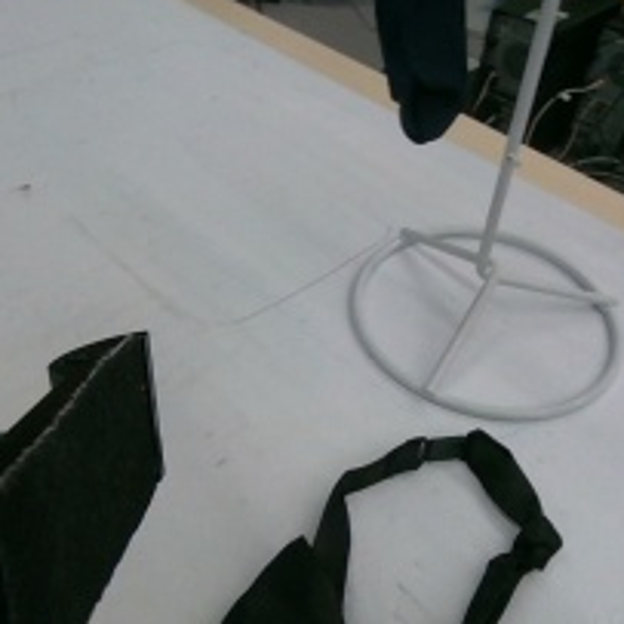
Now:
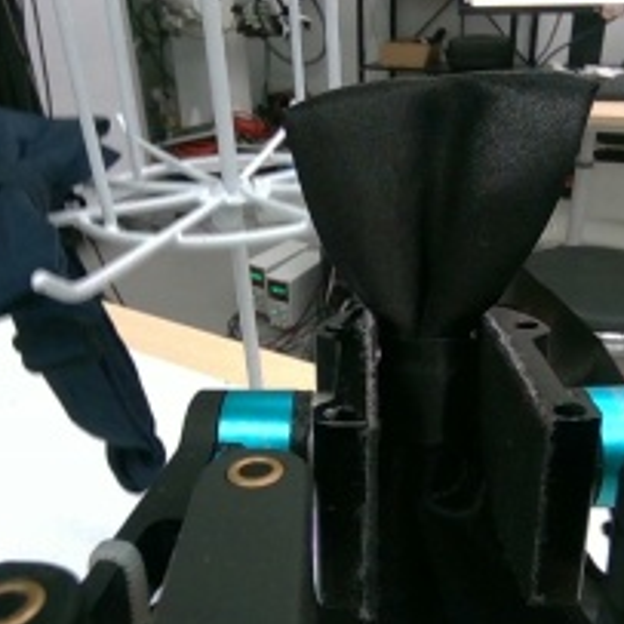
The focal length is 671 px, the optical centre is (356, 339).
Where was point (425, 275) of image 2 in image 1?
moved
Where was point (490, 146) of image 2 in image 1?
moved
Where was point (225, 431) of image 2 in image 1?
moved
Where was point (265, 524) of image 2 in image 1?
on the gripper
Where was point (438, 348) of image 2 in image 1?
moved
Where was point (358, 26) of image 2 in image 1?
out of view
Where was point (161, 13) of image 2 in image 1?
out of view
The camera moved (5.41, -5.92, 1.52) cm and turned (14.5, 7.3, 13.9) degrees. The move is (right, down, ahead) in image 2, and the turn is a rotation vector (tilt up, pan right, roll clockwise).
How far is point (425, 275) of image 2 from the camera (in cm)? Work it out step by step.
Same point in image 1: it moved, so can't triangulate
Estimated depth ~ 9.6 cm
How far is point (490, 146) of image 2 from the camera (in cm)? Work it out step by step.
Same point in image 1: it moved, so can't triangulate
Estimated depth ~ 9.0 cm
